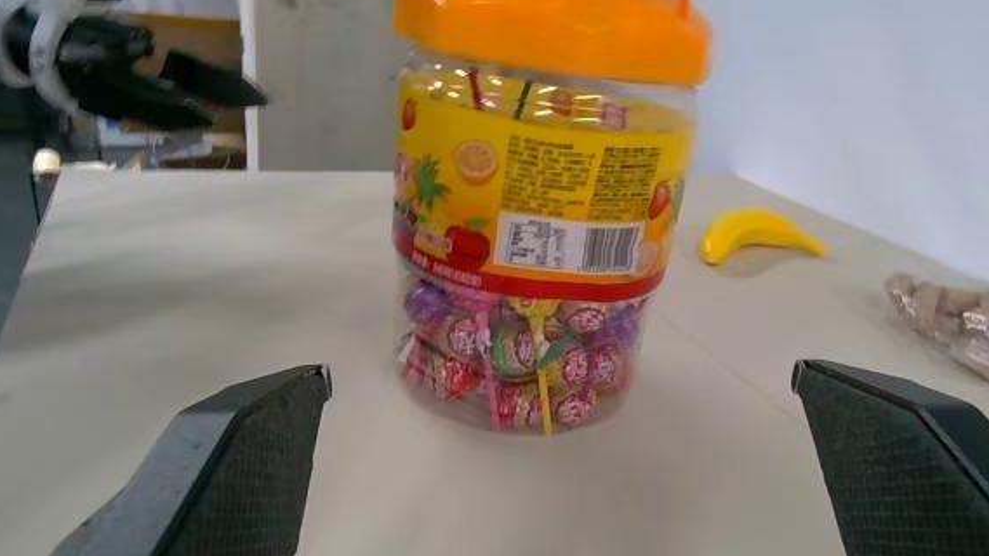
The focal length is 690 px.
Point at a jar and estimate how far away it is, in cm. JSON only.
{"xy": [541, 195], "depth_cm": 27.4}
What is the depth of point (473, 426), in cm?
34.1
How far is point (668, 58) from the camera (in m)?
0.271
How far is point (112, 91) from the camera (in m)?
0.399
